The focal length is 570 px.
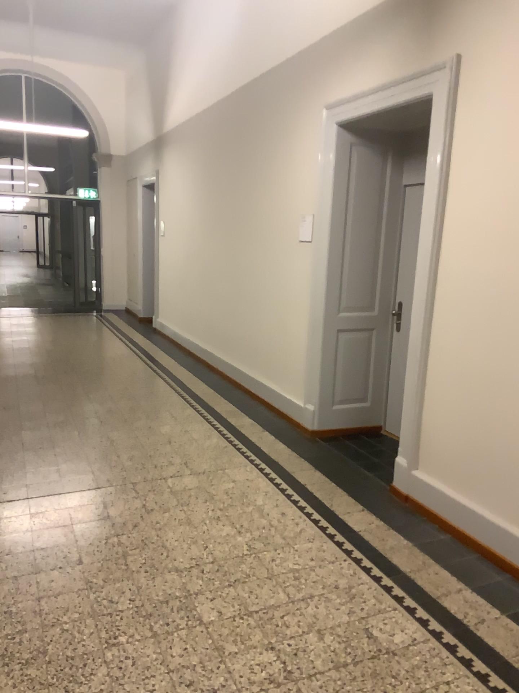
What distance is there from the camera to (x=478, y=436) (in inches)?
117

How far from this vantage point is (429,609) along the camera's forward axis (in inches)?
96.0

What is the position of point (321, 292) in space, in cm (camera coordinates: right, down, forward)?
(48, -35, 436)

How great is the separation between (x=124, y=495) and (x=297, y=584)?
1261 millimetres

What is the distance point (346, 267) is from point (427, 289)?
3.83 feet

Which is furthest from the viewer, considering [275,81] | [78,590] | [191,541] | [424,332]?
[275,81]

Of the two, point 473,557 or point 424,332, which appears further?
point 424,332

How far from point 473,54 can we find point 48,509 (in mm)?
3283

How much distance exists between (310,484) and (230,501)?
0.56m

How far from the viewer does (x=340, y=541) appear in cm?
295

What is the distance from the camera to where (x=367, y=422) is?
470 cm

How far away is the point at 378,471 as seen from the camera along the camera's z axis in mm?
3875

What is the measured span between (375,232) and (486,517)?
7.63 ft

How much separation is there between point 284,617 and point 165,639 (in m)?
0.49

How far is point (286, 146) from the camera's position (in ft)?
15.6

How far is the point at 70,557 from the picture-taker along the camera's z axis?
271 centimetres

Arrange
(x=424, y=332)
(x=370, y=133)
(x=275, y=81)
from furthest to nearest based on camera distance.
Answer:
1. (x=275, y=81)
2. (x=370, y=133)
3. (x=424, y=332)

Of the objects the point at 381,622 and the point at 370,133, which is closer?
the point at 381,622

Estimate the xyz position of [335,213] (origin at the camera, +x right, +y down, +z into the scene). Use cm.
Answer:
(57, -93, 425)

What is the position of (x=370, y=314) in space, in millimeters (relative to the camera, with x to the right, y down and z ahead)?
(887, -197, 4535)

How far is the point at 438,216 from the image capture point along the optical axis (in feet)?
10.3

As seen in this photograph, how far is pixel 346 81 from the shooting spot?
4008 mm

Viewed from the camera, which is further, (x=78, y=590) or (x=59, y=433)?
(x=59, y=433)
